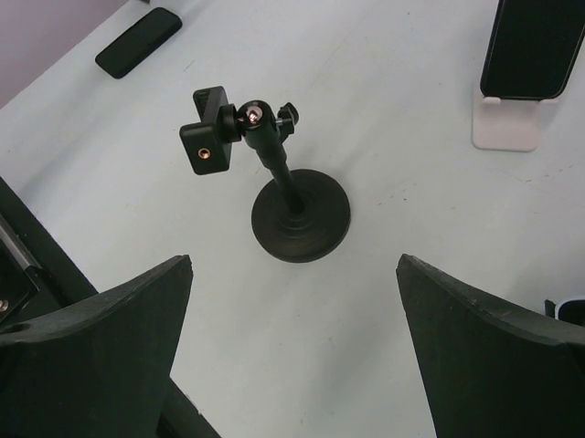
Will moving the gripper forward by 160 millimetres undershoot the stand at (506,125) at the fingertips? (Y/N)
Y
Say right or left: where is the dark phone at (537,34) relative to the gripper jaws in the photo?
Right
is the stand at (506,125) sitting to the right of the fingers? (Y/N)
Y
